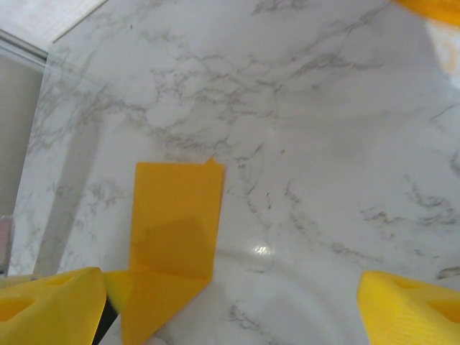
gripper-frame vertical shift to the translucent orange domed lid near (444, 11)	up by 0.091 m
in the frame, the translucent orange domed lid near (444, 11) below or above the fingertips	above
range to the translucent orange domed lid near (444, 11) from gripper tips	0.203 m
